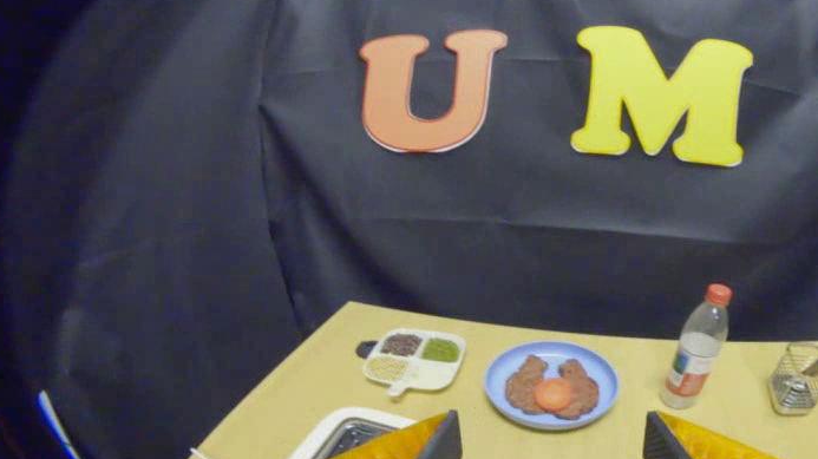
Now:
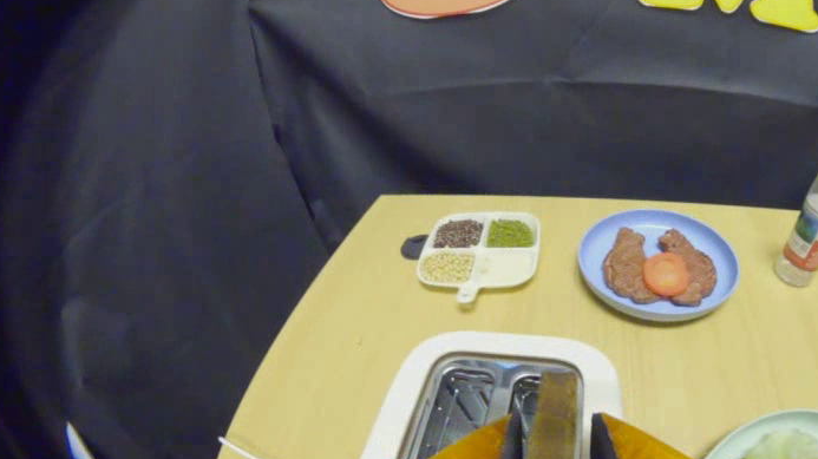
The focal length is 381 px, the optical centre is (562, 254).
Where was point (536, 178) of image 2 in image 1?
[477, 302]
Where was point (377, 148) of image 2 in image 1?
[351, 257]
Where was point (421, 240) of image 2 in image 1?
[372, 344]
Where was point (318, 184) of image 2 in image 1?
[300, 279]
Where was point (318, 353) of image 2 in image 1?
[280, 412]
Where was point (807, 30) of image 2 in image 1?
[729, 164]
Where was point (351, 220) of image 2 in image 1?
[323, 315]
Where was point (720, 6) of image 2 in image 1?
[645, 149]
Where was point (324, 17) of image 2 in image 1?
[320, 134]
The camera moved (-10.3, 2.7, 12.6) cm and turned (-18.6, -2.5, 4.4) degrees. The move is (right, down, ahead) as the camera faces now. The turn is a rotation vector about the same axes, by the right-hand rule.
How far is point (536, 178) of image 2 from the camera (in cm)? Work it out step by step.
Match in image 1: (477, 302)
Lens distortion: too large to triangulate
Depth by eye ≈ 69.8 cm
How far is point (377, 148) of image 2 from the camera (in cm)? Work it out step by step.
Match in image 1: (351, 257)
Lens distortion: too large to triangulate
Depth by eye ≈ 63.5 cm
